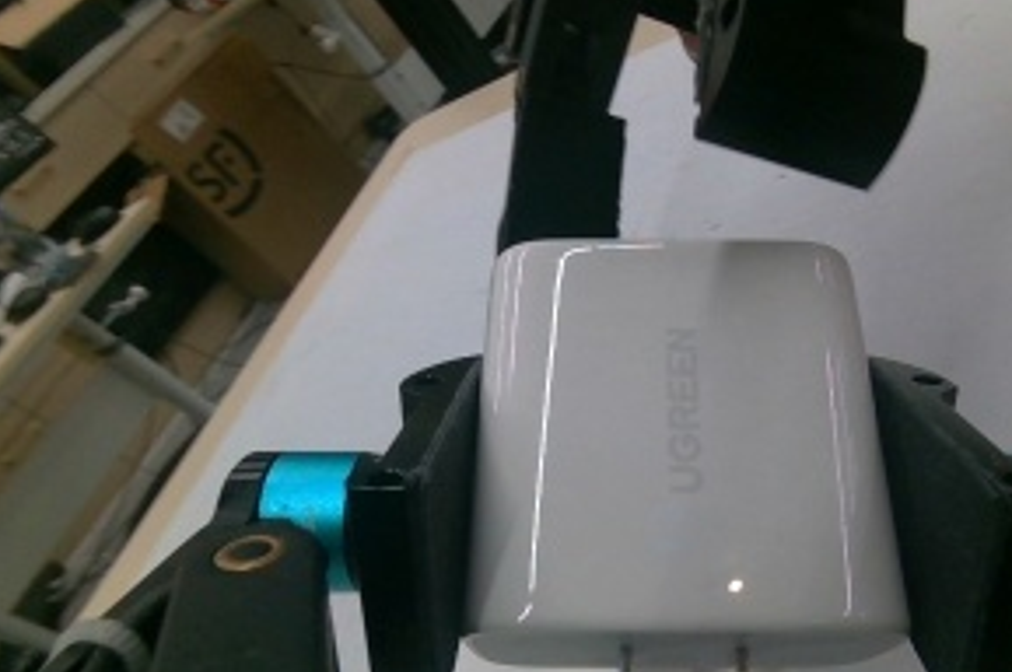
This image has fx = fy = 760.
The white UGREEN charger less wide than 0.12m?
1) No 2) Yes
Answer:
2)
